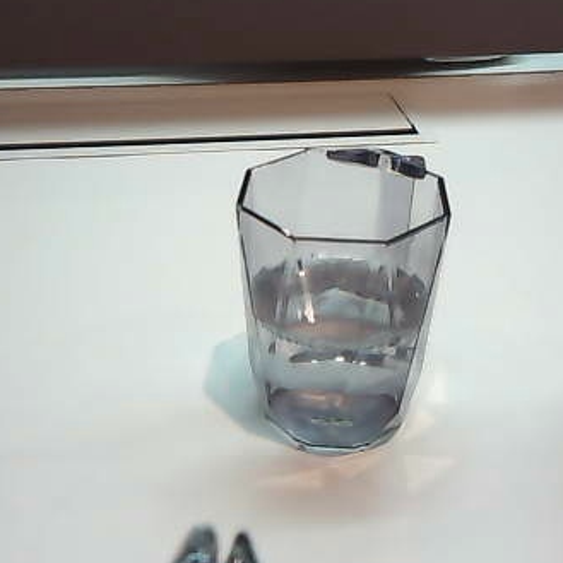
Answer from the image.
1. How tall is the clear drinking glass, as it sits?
I'd say 4in.
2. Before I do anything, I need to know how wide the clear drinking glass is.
3in wide.
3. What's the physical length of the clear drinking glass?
Estimated 5in.
